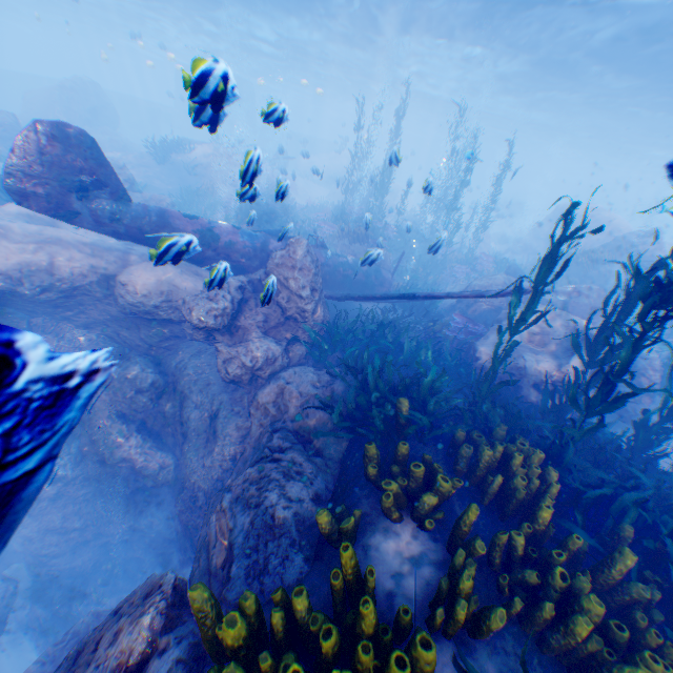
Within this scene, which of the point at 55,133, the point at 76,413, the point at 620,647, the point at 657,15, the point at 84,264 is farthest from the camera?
the point at 657,15

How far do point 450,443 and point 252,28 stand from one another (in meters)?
38.0

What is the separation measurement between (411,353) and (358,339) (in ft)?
5.34

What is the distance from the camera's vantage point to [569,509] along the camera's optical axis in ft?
14.8

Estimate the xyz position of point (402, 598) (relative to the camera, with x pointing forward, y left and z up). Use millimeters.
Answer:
(3117, -609, -2430)

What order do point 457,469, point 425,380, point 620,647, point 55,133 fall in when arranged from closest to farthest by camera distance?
point 620,647 < point 457,469 < point 425,380 < point 55,133

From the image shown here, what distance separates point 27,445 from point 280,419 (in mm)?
6221

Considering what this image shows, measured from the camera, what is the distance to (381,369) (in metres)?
7.21

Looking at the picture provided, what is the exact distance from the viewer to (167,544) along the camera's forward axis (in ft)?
38.1

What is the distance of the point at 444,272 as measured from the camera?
60.7 ft

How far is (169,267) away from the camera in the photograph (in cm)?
841

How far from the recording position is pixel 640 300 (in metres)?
3.93

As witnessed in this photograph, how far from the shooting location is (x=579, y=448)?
18.1 ft

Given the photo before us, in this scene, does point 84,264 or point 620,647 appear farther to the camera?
point 84,264

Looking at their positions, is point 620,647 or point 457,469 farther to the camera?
point 457,469

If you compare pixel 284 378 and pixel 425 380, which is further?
pixel 284 378

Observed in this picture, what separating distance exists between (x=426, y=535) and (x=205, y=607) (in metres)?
2.30

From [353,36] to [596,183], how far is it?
244 feet

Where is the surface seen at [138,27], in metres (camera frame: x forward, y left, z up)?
(37.88, 22.31, 34.74)

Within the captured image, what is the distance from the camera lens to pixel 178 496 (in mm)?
7836

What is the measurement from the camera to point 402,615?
2631 millimetres

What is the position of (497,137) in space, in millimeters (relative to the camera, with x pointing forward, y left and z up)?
(49562, -23775, 29350)

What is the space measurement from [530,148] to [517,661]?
215 feet
